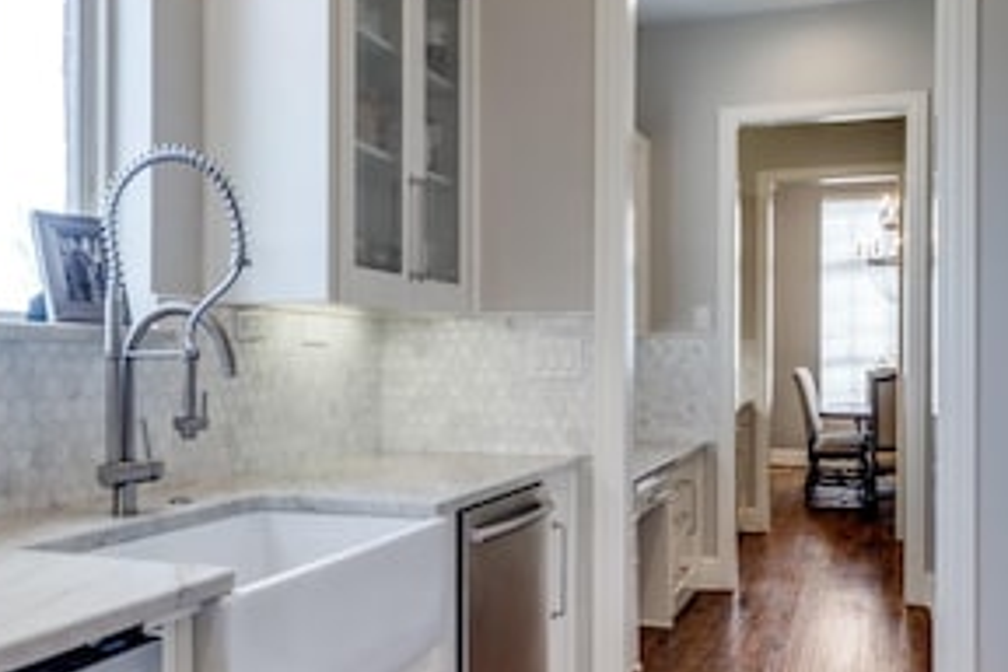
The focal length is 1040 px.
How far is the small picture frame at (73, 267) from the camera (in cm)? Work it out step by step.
Opposite edges: (64, 212), (80, 322)
Actual size ~ 21.0 cm
Size in pixels = sqrt((80 - 64)**2 + (322 - 212)**2) = 111 px
Depth = focal length * actual size / size in pixels = 1040 * 21.0 / 111 = 196.8 cm
